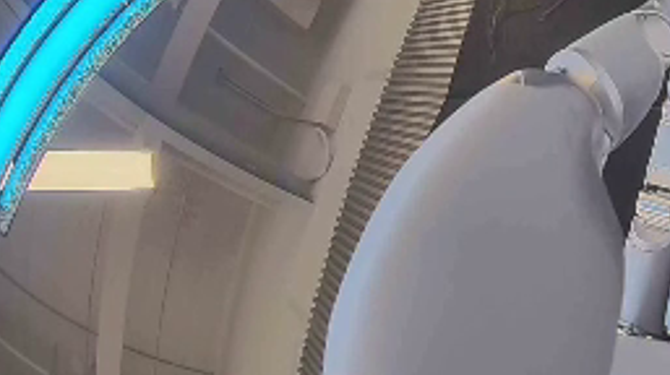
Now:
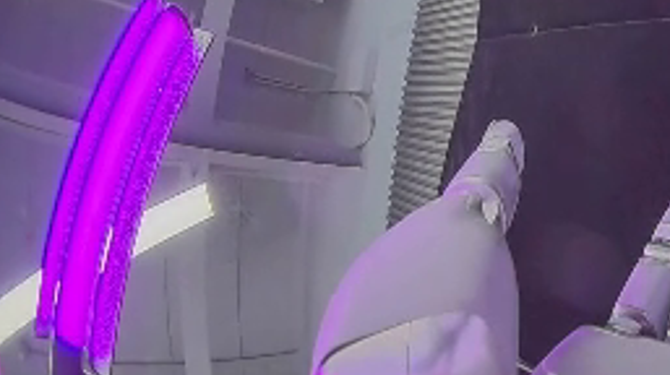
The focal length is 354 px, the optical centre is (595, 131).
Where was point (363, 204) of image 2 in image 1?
[305, 240]
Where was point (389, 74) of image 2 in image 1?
[356, 116]
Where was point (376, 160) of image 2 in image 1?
[327, 198]
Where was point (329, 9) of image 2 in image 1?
[312, 39]
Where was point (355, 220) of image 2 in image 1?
[296, 253]
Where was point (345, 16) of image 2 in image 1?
[326, 51]
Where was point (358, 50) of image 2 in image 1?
[331, 87]
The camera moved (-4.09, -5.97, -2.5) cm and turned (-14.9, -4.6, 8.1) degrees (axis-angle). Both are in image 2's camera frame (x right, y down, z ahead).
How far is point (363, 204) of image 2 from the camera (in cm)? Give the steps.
In image 1: (305, 240)
Lens distortion: too large to triangulate
Depth by eye: about 133.4 cm
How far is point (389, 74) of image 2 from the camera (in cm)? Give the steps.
In image 1: (356, 116)
Lens distortion: too large to triangulate
Depth by eye: about 134.5 cm
